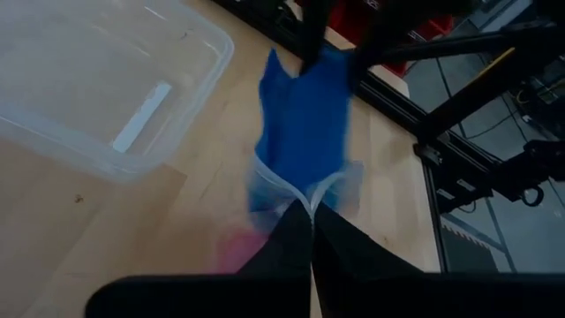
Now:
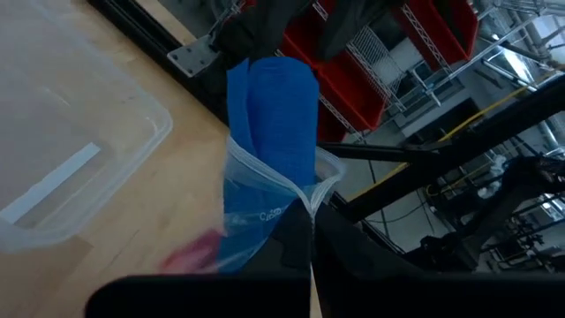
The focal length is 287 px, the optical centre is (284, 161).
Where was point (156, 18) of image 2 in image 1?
out of view
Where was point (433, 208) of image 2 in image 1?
[526, 118]
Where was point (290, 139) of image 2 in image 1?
moved
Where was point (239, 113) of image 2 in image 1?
moved
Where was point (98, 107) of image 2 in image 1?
[159, 47]
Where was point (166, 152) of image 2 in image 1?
[232, 83]
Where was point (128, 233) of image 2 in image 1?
[215, 163]
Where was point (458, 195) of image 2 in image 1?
[561, 98]
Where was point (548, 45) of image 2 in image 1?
out of view
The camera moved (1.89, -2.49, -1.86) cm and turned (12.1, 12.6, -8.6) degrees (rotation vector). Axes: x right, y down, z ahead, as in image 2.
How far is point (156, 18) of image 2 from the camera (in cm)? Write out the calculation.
Match in image 1: out of view, so can't triangulate
Estimated depth ≈ 53.0 cm
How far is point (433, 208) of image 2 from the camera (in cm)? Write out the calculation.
Match in image 1: (526, 118)
Lens distortion: small
Without the rotation = (526, 118) rotated by (-12.1, -12.6, 8.6) degrees = (433, 208)
Shift in x = 433 - 433 = 0 px, too small to triangulate
Estimated depth ≈ 496.2 cm
